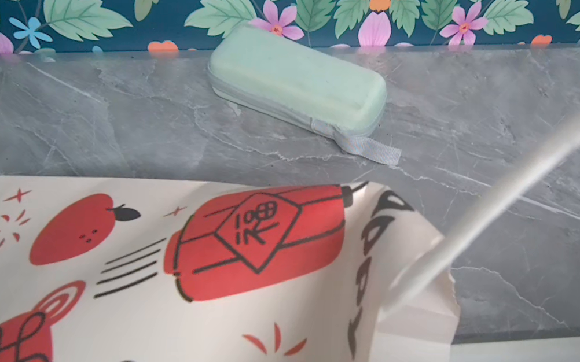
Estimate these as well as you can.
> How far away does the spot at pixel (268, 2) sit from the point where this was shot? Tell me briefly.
About 0.467 meters from the camera.
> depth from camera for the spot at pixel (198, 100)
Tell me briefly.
Close to 0.420 meters.
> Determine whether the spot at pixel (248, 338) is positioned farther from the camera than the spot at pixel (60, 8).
No.
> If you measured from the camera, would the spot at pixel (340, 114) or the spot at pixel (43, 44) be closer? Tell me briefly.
Going with the spot at pixel (340, 114).
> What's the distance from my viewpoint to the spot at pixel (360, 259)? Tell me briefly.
Its depth is about 0.134 meters.
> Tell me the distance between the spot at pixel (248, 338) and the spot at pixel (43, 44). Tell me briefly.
Roughly 0.450 meters in a straight line.
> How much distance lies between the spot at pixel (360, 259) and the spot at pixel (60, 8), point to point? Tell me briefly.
They're about 0.448 meters apart.
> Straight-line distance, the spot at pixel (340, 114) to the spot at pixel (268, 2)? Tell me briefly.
I get 0.183 meters.
